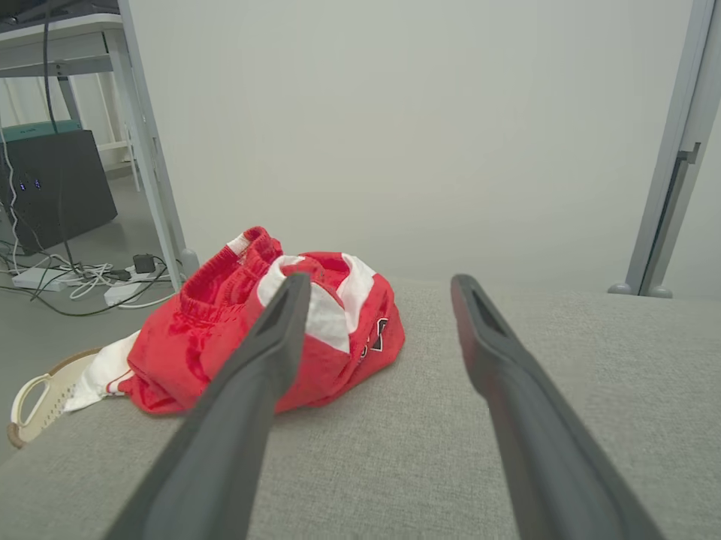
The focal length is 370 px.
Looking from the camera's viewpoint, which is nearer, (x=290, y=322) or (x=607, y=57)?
(x=290, y=322)

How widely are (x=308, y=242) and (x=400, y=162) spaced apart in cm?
27.4

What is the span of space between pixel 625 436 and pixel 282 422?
23.5cm

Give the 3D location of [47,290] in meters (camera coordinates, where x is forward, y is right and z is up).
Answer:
(1.344, -1.084, -0.072)

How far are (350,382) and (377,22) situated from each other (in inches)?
22.85

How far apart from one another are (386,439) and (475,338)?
19.8 centimetres

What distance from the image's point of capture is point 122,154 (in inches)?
117.13

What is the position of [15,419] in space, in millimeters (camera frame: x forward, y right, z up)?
(597, -535, -232)

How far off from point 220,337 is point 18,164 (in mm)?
1671

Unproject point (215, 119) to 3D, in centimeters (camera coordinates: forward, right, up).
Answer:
(75.8, -29.0, 30.3)

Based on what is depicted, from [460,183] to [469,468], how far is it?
535mm

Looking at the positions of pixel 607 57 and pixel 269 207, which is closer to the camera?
pixel 607 57

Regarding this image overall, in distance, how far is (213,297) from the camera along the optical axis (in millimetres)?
366

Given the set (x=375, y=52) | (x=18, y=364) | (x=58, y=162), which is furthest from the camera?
(x=58, y=162)

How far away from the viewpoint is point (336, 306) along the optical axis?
25.6 cm

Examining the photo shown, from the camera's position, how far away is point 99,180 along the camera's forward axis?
1814 millimetres

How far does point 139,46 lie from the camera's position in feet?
2.402

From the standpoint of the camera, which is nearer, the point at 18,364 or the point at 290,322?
the point at 290,322

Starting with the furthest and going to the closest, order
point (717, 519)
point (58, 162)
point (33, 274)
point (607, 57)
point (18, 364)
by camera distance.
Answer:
point (58, 162) → point (33, 274) → point (18, 364) → point (607, 57) → point (717, 519)

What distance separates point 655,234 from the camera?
609 millimetres

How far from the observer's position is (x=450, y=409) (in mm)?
265

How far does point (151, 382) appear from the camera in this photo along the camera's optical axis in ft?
0.998

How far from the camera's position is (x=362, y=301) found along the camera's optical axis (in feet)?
0.970
